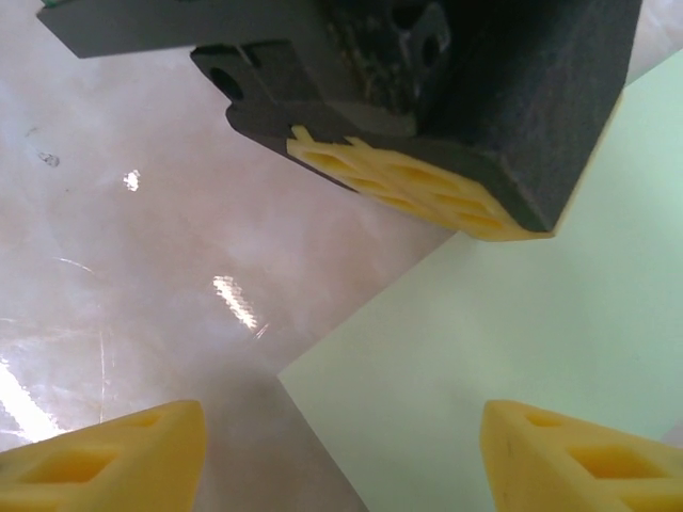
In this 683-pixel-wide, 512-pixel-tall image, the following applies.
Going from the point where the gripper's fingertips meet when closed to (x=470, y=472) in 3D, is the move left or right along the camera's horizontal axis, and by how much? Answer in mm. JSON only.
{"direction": "right", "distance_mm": 36}

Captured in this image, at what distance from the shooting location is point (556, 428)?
74 mm

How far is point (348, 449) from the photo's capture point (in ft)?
0.379

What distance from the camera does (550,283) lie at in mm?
135

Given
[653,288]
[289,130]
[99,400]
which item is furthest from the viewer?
[653,288]

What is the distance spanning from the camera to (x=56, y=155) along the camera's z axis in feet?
0.387

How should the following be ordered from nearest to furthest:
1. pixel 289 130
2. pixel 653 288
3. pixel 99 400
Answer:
pixel 289 130 < pixel 99 400 < pixel 653 288

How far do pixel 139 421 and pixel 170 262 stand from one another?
0.050 m

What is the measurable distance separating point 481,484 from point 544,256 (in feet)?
0.238

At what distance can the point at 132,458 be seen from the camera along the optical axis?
0.065 meters

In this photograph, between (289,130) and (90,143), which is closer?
(289,130)

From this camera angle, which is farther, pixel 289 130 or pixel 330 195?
pixel 330 195

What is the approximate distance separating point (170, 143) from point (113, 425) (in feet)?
0.266

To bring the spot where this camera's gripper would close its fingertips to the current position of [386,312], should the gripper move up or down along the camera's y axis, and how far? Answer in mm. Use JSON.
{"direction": "up", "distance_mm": 20}

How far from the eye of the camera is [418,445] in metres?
0.119

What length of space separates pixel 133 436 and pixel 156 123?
9.1 cm

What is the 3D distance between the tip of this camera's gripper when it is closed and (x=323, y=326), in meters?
0.032

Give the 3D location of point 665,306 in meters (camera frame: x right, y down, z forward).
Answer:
(0.109, 0.016, 0.140)

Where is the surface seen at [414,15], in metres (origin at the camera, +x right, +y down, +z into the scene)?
(0.007, -0.022, 0.038)

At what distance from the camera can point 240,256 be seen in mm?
121

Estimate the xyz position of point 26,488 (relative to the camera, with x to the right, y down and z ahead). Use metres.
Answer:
(-0.044, 0.031, 0.057)

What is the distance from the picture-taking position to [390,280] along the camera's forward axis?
0.127 metres

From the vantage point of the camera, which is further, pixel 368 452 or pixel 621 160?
pixel 621 160

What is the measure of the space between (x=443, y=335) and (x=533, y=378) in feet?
0.103

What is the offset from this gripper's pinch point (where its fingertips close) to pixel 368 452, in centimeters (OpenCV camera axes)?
(0.7, 1.8, 2.3)

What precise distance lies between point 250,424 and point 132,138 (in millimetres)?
89

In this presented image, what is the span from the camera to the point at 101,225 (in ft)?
0.382
